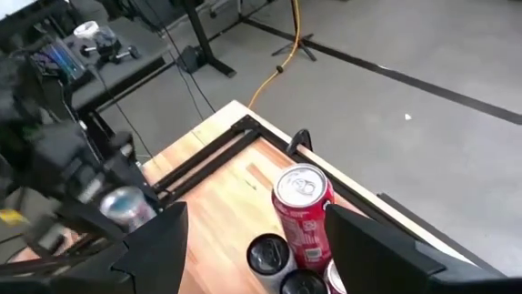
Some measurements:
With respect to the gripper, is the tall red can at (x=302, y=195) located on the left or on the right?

Confirmed: right.

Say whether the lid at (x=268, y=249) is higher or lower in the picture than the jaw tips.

In the picture, the lid at (x=268, y=249) appears lower than the jaw tips.

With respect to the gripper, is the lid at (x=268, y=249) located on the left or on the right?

Confirmed: right.

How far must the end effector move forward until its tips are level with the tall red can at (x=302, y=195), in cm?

Approx. 16.7 cm.

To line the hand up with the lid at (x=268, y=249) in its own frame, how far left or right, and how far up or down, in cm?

You'd move 2.8 cm right and 17.1 cm down.

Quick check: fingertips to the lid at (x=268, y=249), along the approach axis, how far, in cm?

20.7 cm forward.

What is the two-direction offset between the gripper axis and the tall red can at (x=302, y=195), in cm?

Move 5.4 cm right and 7.6 cm down.

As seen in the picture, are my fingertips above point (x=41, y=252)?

Yes.

